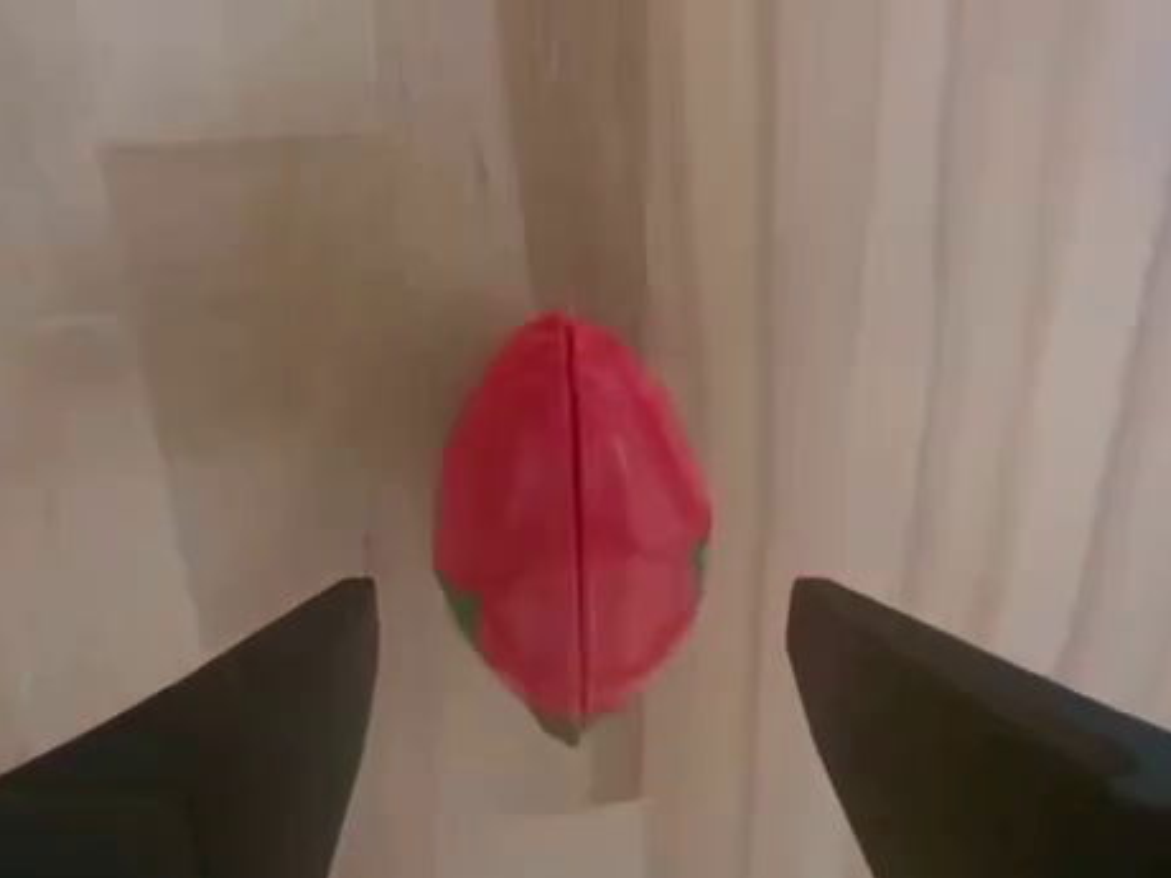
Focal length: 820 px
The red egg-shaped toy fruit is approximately 4.9 centimeters in width.
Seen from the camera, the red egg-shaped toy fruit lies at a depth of 12.6 centimeters.
